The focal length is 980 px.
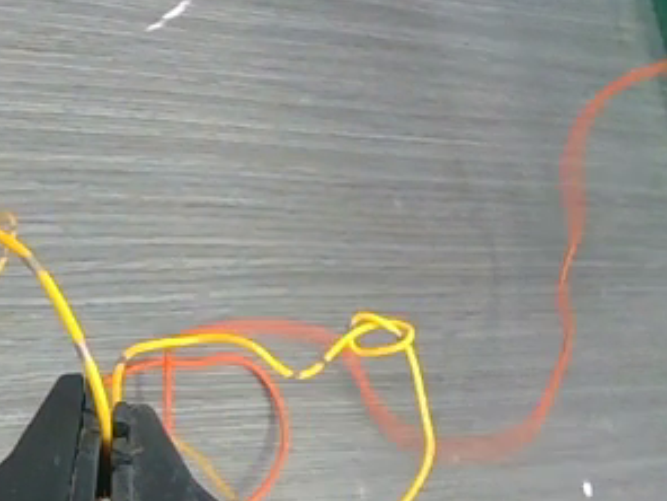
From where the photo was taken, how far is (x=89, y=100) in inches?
13.18

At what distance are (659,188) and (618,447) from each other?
5.03 inches

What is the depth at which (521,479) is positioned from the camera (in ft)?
1.251

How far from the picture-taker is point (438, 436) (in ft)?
1.205

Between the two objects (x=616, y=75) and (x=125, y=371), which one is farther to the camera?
(x=616, y=75)

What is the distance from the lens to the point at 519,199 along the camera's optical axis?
0.429 m

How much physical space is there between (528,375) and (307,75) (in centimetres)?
14.5

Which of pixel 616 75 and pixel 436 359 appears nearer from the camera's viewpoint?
pixel 436 359

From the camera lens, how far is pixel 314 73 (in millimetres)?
393

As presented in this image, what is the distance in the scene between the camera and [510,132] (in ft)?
1.443

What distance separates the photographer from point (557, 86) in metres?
0.465

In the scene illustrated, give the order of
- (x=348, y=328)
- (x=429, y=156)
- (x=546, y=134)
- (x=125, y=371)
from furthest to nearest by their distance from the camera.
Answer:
(x=546, y=134) > (x=429, y=156) > (x=348, y=328) > (x=125, y=371)

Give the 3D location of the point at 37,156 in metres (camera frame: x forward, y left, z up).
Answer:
(0.317, 0.099, 0.032)

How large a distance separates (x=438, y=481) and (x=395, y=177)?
118 millimetres

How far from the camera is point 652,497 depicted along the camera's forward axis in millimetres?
413

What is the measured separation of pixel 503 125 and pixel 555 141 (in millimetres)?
28

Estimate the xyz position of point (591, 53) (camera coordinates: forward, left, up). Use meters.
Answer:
(0.485, -0.114, 0.089)

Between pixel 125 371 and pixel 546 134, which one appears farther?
pixel 546 134

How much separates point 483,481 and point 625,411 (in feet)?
0.264

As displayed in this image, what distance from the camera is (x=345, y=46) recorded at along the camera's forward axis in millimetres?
406

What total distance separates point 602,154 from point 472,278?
4.12 inches

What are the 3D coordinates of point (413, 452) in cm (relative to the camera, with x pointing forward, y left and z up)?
(35.9, -2.7, -7.3)

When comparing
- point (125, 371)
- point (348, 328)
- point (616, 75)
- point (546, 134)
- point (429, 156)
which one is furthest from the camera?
point (616, 75)
